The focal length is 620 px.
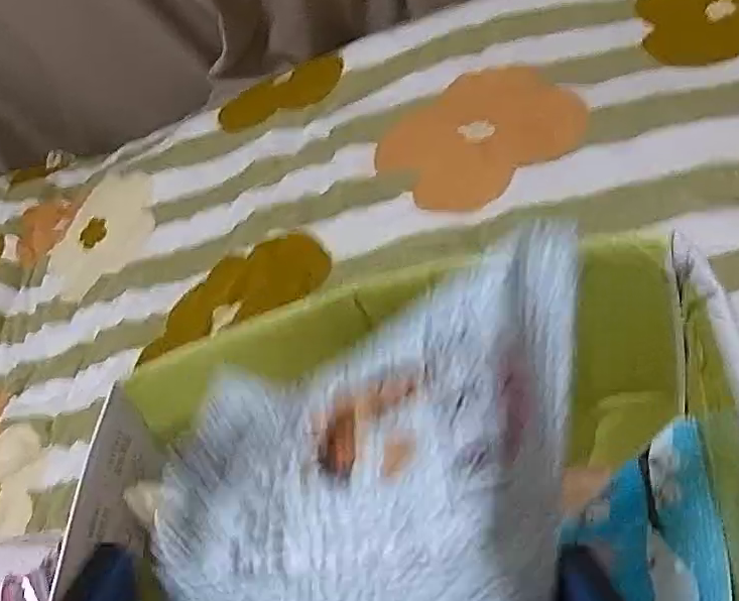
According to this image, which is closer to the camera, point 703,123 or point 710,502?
point 710,502

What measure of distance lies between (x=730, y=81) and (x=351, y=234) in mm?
482

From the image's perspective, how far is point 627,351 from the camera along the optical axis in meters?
0.218

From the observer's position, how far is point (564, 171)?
24.00 inches

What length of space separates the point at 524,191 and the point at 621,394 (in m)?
0.419

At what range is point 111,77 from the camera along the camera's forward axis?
121.5 cm

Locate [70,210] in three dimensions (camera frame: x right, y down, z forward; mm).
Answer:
(-615, -203, 1172)

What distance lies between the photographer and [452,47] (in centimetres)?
83.3

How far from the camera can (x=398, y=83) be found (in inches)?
33.34

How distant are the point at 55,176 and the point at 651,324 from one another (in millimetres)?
1406

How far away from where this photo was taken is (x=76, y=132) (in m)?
1.340

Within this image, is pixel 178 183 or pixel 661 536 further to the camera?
pixel 178 183

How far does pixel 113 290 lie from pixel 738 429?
849 millimetres

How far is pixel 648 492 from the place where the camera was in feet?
0.583

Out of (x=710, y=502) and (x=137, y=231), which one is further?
(x=137, y=231)

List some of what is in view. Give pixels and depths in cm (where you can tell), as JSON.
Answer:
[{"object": "striped flower blanket", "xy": [488, 137], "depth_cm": 69.3}, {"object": "grey-white snack bag", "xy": [377, 490]}]

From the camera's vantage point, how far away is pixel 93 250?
0.960 meters

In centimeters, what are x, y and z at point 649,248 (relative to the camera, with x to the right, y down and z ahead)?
(9.2, -1.9, 19.0)
